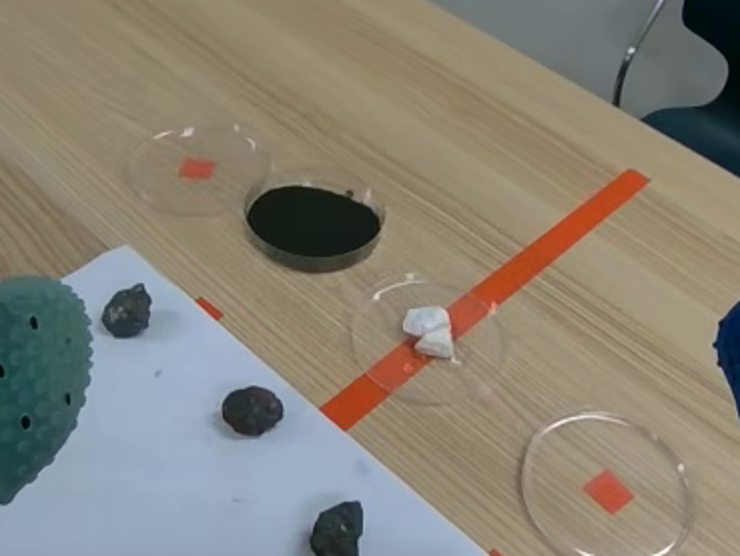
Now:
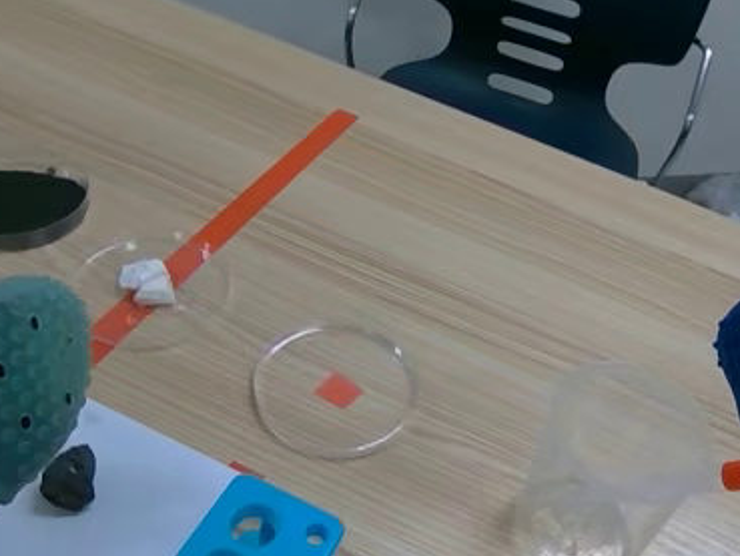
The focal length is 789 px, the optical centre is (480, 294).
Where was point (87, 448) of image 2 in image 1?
[358, 505]
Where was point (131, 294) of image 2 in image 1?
[412, 340]
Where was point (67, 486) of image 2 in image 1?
[334, 543]
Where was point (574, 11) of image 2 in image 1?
out of view
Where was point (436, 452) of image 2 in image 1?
out of view
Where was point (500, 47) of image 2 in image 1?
out of view
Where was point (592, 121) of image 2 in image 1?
out of view
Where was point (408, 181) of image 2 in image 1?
[697, 261]
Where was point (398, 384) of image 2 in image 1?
[671, 497]
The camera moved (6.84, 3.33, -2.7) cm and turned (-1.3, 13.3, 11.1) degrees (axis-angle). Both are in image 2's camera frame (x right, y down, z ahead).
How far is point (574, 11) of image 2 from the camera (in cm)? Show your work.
Same point in image 1: out of view, so can't triangulate
Depth ≈ 116.3 cm
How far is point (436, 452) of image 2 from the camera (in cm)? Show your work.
Same point in image 1: out of view, so can't triangulate
Depth ≈ 42.9 cm
